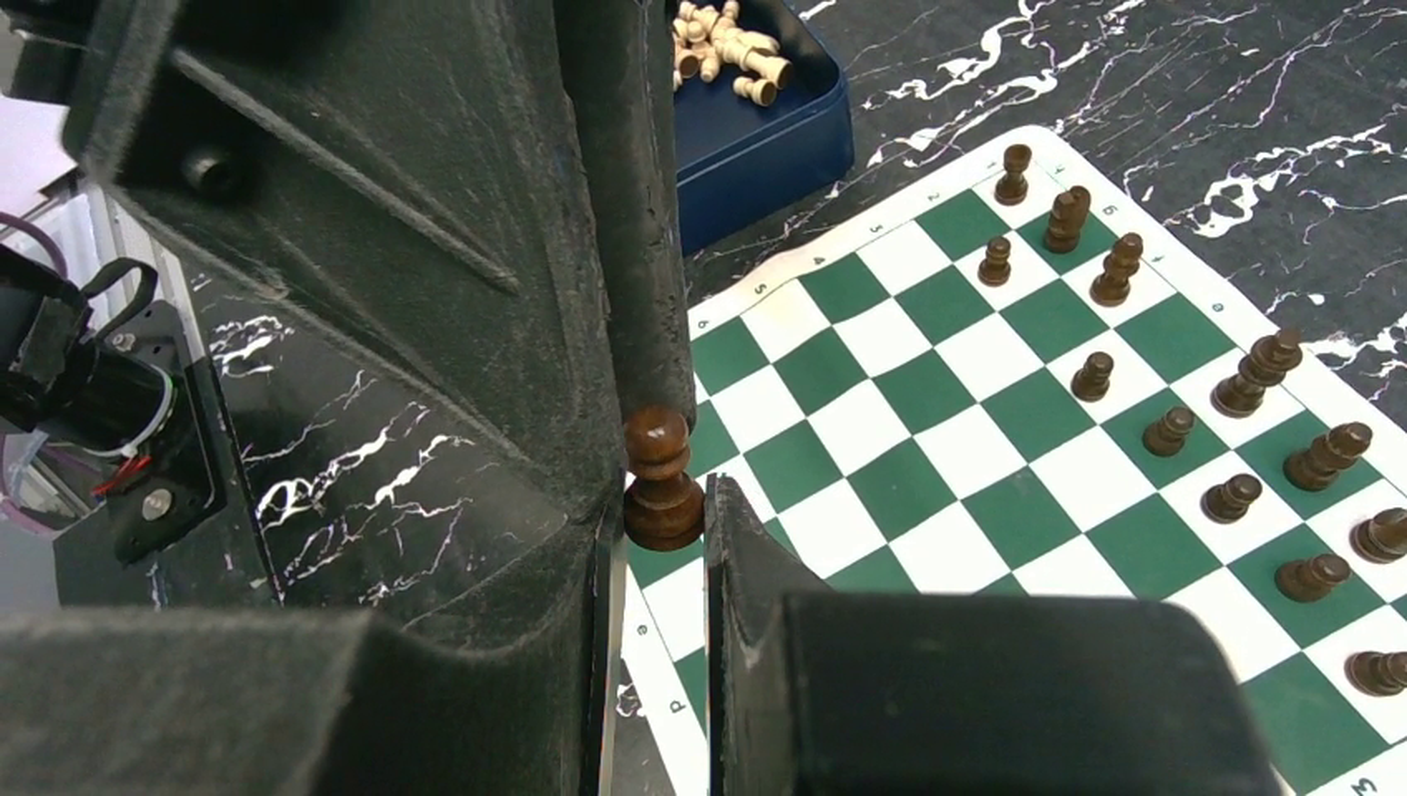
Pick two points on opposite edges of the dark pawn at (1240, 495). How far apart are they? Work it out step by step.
True size ≈ 2.5 cm
Edge pixels: (1204, 513), (1261, 485)
Size in the image = √((1261 - 1204)² + (513 - 485)²) = 64 px
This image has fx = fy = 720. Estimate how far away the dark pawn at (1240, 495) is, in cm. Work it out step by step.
Distance = focal length × true size / size in the image = 720 × 2.5 / 64 = 28.1 cm
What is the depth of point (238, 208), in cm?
10.3
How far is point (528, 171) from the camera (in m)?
0.097
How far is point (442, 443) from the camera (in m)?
0.409
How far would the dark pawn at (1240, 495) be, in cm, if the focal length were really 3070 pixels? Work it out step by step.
Distance = focal length × true size / size in the image = 3070 × 2.5 / 64 = 119.9 cm
